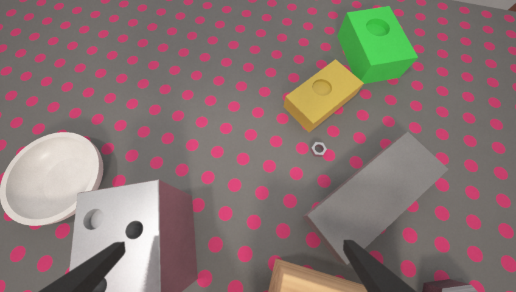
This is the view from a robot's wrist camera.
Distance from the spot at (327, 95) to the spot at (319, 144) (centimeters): 5 cm
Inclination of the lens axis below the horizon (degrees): 70 degrees
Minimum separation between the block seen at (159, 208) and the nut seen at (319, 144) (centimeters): 12 cm
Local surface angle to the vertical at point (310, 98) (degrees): 90 degrees
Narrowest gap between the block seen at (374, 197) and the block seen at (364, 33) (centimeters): 7 cm
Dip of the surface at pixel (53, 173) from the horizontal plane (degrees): 0 degrees
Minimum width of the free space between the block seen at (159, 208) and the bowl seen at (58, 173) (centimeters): 3 cm
